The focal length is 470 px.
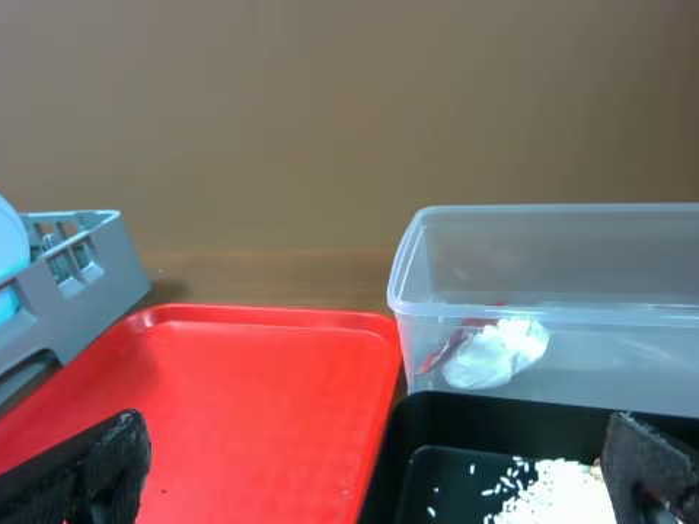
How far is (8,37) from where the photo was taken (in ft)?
2.01

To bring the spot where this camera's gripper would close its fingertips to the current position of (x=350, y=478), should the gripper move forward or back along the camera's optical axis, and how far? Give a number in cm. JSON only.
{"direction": "forward", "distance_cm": 21.2}

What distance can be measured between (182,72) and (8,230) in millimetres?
285

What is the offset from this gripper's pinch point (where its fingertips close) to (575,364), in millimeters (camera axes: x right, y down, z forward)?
(133, 28, 186)

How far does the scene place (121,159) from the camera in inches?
25.94

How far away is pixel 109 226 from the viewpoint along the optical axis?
1.747 feet

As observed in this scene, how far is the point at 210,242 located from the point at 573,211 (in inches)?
19.26

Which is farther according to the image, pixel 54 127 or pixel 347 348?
pixel 54 127

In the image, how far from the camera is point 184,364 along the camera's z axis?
43.9 centimetres

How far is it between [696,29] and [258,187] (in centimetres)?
52.9

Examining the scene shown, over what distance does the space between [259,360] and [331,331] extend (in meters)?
0.07

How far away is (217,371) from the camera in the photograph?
0.42 m

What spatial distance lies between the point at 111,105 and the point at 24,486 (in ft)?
2.17

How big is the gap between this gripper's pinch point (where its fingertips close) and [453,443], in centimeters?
24.5

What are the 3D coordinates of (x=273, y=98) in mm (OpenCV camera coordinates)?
(-92, -200, 581)

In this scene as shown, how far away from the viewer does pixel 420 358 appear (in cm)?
31.4

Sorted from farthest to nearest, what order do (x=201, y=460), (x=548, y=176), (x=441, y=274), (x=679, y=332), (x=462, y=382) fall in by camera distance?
1. (x=548, y=176)
2. (x=441, y=274)
3. (x=201, y=460)
4. (x=462, y=382)
5. (x=679, y=332)

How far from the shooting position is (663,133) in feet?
1.68

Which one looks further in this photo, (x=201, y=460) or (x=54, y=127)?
(x=54, y=127)

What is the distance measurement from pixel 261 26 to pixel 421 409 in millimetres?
462

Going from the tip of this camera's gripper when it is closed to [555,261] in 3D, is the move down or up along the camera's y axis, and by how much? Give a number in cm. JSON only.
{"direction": "up", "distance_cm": 3.5}

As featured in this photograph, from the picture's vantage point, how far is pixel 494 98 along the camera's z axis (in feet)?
1.75

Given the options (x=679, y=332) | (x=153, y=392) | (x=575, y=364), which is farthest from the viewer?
(x=153, y=392)

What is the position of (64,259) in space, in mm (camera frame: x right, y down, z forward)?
(-281, -2, 481)

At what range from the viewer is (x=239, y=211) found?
660 mm

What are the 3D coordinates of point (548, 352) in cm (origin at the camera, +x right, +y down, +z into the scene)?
(12.1, 5.5, 28.0)
